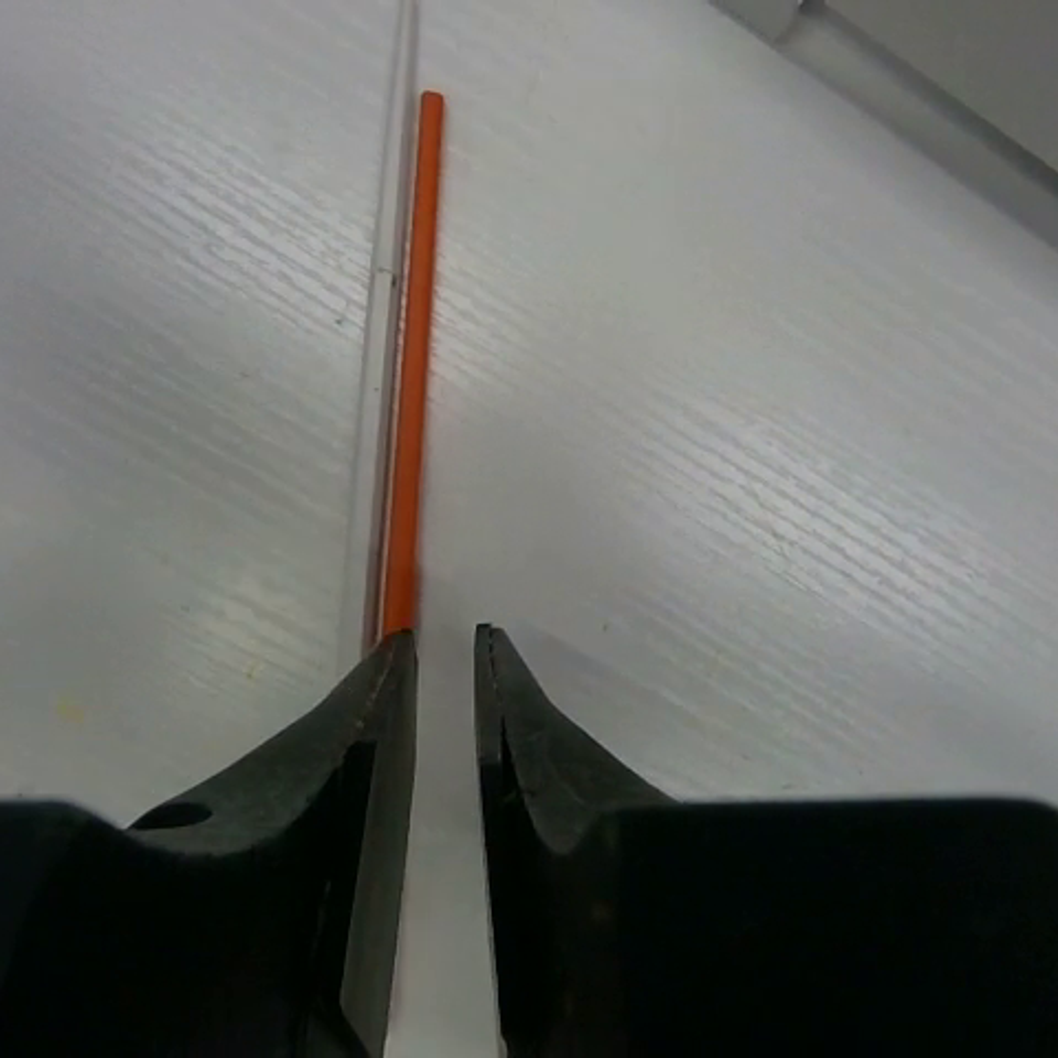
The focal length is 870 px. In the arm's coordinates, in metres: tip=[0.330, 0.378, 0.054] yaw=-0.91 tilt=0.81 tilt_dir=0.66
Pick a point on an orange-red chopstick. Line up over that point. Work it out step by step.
Orange-red chopstick: pixel (406, 486)
Going straight down, the gripper lands at: (450, 624)
Offset right in the picture ≈ -0.008 m
Offset up in the picture ≈ 0.027 m
Picture right, in the arm's axes = (cos(yaw), sin(yaw)) = (cos(-0.91), sin(-0.91)) = (0.614, -0.790)
Picture up, in the arm's axes = (-sin(yaw), cos(yaw)) = (0.790, 0.614)
Move = offset right * picture right + offset up * picture up = -0.008 * (0.614, -0.790) + 0.027 * (0.790, 0.614) = (0.016, 0.023) m
Target = tip + move = (0.330, 0.378) + (0.016, 0.023) = (0.346, 0.401) m
Length of the move = sqrt(0.016^2 + 0.023^2) = 0.028 m
Lined up before the move (within 0.02 m)? 0.028 >= 0.02, so no
